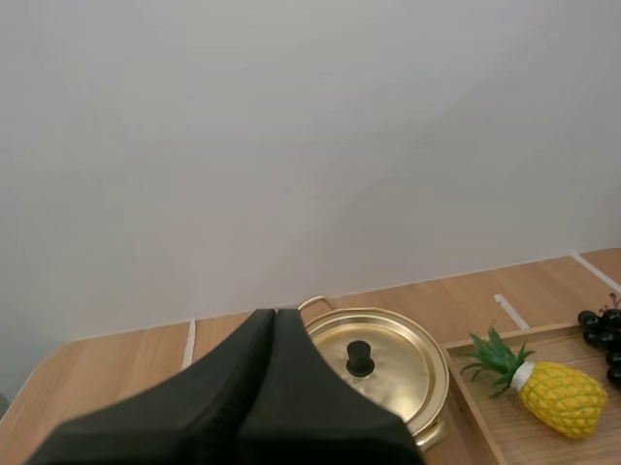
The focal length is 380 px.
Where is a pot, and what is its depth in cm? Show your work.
Location: (383, 363)
Endpoints: (334, 310), (443, 407)
Size in the image = sqrt((443 - 334)**2 + (407 - 310)**2) = 146 px
Real size ~ 15.7 cm
Distance from the camera = focal length * real size / size in the image = 380 * 15.7 / 146 = 40.9 cm
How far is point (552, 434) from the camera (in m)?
0.360
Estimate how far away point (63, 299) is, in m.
0.522
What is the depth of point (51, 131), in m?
0.408
